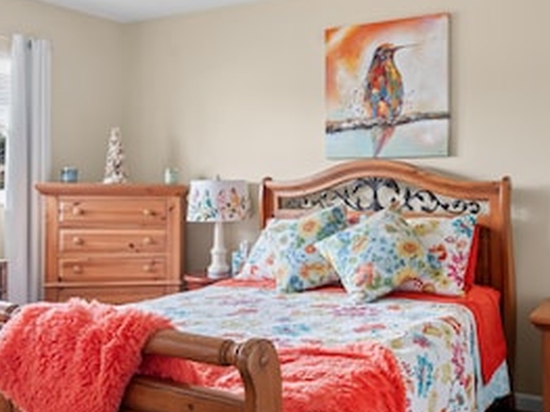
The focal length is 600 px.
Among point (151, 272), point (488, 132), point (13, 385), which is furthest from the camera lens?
point (151, 272)

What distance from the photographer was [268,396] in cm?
132

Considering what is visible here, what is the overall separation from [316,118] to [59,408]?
100 inches

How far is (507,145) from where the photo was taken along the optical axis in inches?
122

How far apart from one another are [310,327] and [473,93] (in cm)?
166

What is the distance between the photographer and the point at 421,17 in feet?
10.8

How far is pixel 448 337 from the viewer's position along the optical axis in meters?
2.30

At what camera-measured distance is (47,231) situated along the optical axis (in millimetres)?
4050

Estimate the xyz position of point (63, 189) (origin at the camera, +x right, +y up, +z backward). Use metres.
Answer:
(-1.27, 0.12, -4.00)

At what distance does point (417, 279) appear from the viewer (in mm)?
2802

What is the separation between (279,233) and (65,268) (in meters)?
1.49

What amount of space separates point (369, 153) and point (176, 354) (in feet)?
7.61

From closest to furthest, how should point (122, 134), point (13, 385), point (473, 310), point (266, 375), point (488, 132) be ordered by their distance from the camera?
point (266, 375) → point (13, 385) → point (473, 310) → point (488, 132) → point (122, 134)

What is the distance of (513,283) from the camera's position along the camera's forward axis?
9.83 ft

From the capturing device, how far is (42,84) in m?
4.19

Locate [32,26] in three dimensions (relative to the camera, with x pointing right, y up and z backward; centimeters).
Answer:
(-156, 120, -420)

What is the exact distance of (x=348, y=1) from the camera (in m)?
3.63

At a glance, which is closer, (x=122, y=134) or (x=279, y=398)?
(x=279, y=398)

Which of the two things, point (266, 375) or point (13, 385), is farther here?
point (13, 385)

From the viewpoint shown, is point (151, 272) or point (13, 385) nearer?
point (13, 385)

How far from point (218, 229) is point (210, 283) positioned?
39 cm

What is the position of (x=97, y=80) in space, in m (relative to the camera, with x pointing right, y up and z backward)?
(-1.27, 0.94, -4.64)

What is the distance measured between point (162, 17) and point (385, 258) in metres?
2.78
